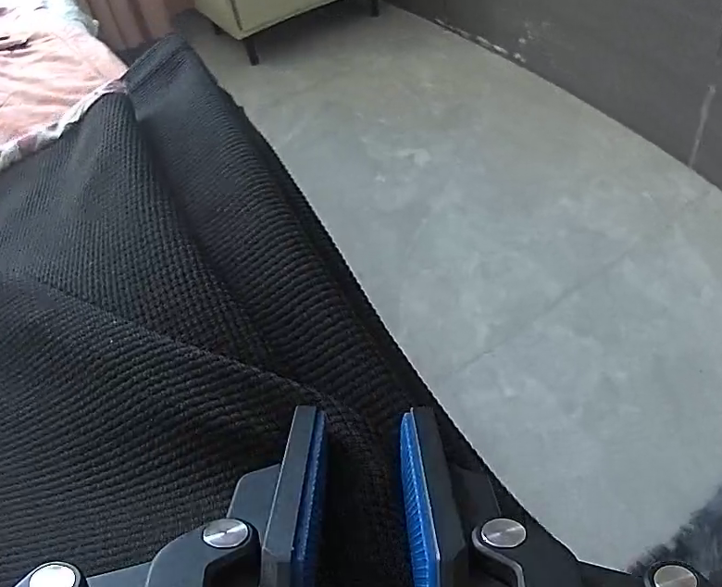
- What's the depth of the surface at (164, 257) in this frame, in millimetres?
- roughly 167 mm
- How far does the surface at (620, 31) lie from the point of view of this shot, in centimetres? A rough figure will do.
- roughly 92 cm
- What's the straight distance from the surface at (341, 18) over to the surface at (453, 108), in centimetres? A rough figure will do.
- roughly 58 cm
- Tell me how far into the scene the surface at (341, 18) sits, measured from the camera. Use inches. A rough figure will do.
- roughly 59 in
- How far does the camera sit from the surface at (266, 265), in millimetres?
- roughly 169 mm
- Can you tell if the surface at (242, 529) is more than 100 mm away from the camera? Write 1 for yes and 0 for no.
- 0
